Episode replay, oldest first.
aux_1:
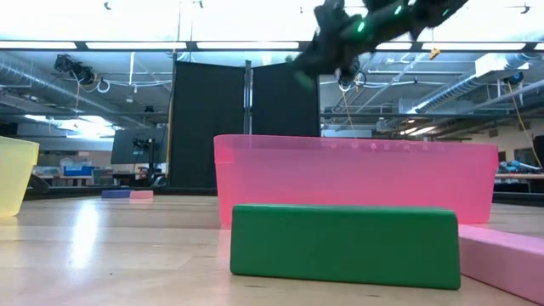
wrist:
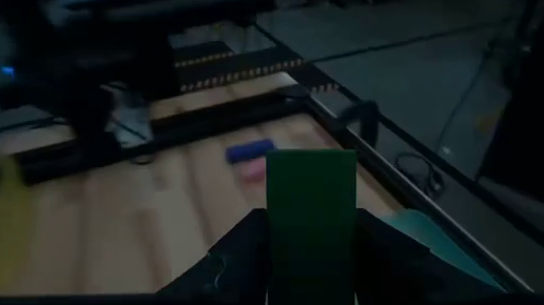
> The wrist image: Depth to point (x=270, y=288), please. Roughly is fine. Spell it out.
Nine centimetres
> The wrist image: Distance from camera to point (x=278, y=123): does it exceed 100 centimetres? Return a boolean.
False
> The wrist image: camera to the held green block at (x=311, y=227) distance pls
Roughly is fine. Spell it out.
Nine centimetres
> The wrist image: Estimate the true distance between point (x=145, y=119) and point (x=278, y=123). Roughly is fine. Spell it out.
Twenty-three centimetres
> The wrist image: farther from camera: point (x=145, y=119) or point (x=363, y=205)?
Point (x=145, y=119)
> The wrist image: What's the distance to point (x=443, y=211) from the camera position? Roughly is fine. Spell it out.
Thirty-eight centimetres
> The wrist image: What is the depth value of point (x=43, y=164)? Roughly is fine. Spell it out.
Fifty-two centimetres
